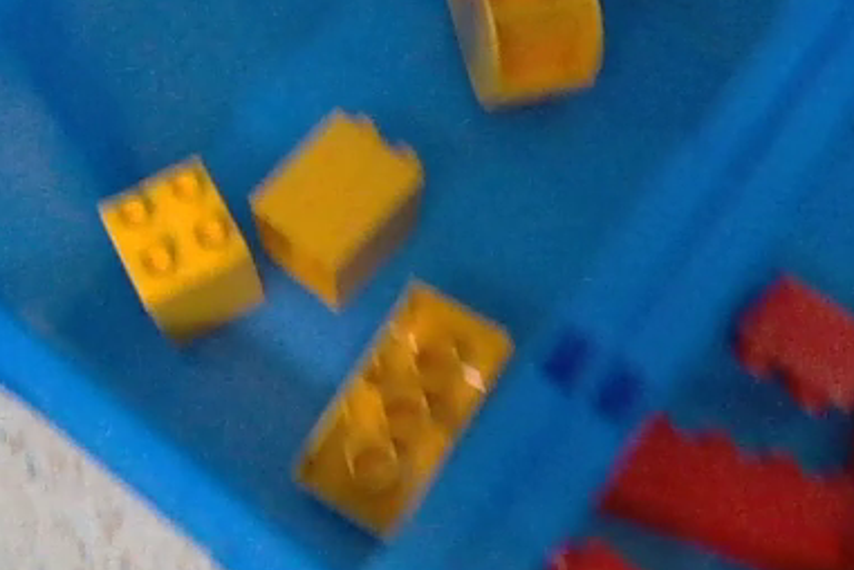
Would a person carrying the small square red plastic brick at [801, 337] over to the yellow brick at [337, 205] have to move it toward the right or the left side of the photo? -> Left
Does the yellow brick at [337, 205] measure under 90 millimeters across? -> Yes
